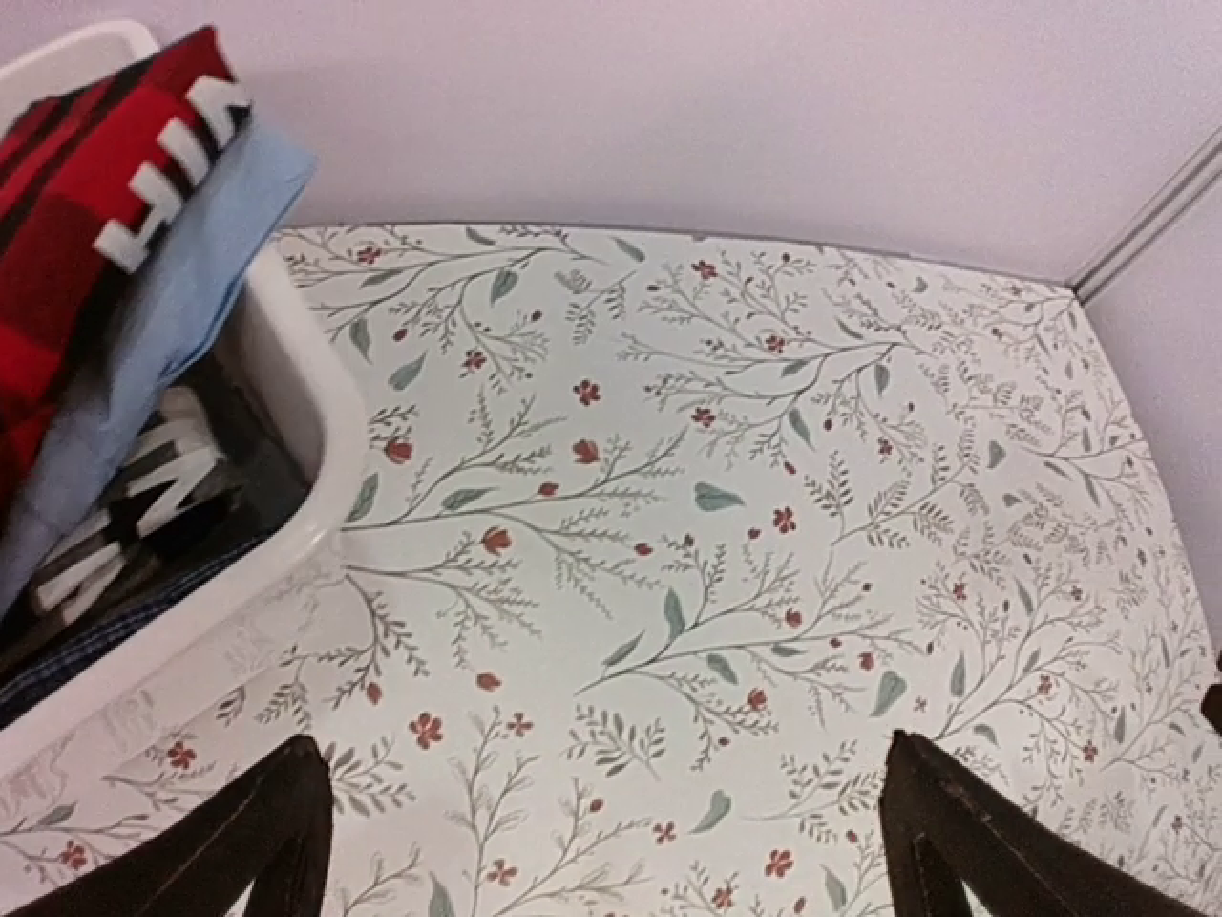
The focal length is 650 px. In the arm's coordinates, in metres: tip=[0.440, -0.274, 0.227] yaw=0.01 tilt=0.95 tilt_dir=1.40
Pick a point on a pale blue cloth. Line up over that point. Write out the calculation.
Pale blue cloth: at (176, 306)
Spot straight below the gripper: (496, 764)
Gap right in the picture ≈ -0.126 m
Gap up in the picture ≈ 0.122 m
Picture right, in the arm's axes = (cos(yaw), sin(yaw)) = (cos(0.01), sin(0.01)) = (1.000, 0.010)
Picture up, in the arm's axes = (-sin(yaw), cos(yaw)) = (-0.010, 1.000)
Move = gap right × picture right + gap up × picture up = -0.126 × (1.000, 0.010) + 0.122 × (-0.010, 1.000) = (-0.127, 0.121) m
New position = tip + move = (0.440, -0.274) + (-0.127, 0.121) = (0.313, -0.153) m
Length of the move = √((-0.127)² + 0.121²) = 0.175 m
Lined up to begin with (within 0.02 m)? 0.175 ≥ 0.02, so no
